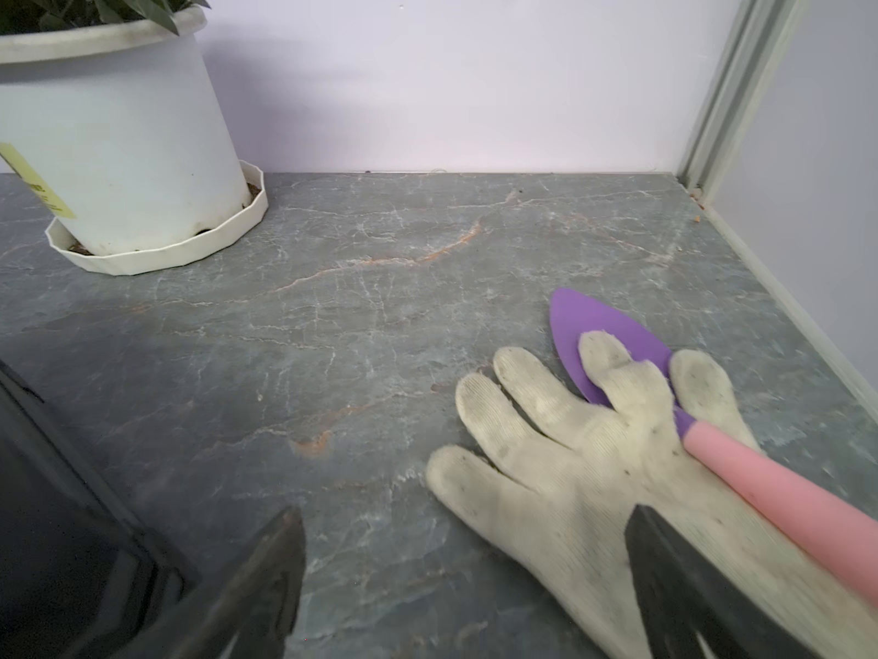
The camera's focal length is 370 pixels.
- end effector lateral offset to the pink handle at <789, 484>: right: 0.135 m
- hand lateral shift for the white work glove at <589, 468>: right: 0.056 m
- forward distance from the fingertips along the approach axis to the pink handle at <789, 484>: 0.048 m
- the white work glove at <589, 468> offset from fingertips along pointing direction: 0.059 m
